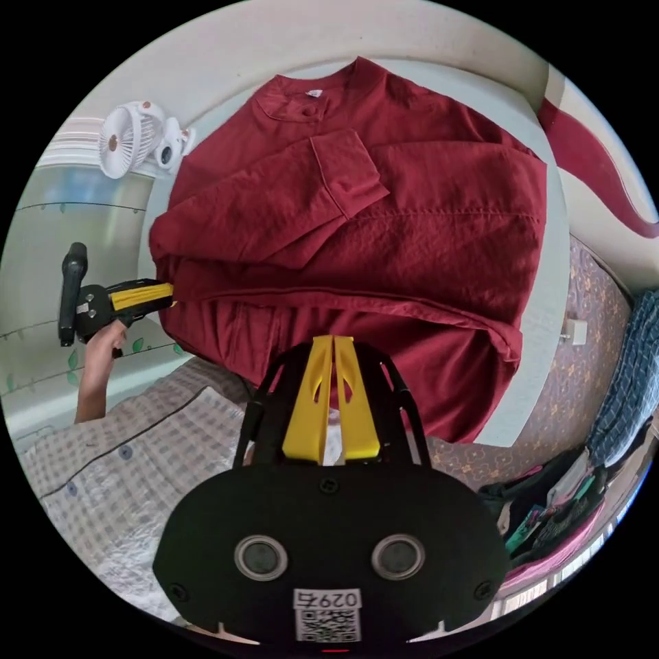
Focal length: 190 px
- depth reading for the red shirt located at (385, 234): 16.7cm.
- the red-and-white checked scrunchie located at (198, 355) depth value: Not in view.
